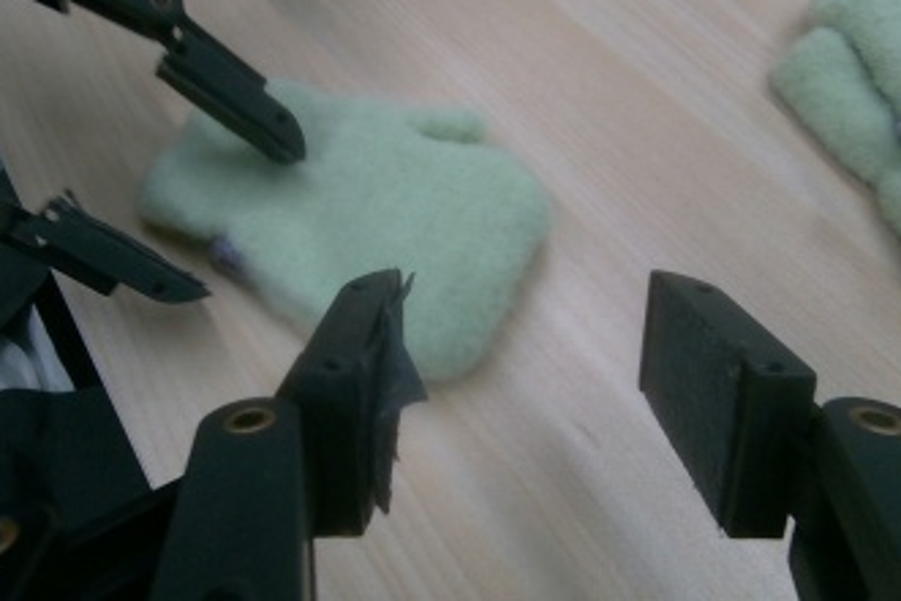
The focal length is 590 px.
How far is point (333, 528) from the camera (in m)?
0.071
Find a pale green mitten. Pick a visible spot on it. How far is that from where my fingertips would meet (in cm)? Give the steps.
Where the fingertips would meet: pixel (516, 308), depth ≈ 11.2 cm
Pale green mitten: pixel (409, 199), depth ≈ 16.3 cm
Ahead = object depth − fingertip depth = 16.3 − 11.2 = 5.1 cm
Right of the fingertips ≈ -2.5 cm
Down from the fingertips ≈ -2.7 cm
Total distance = √(ahead² + right² + down²) = √(5.1² + (-2.5)² + (-2.7)²) = 6.3 cm
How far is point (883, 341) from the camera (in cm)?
15.4
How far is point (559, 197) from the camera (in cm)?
17.9
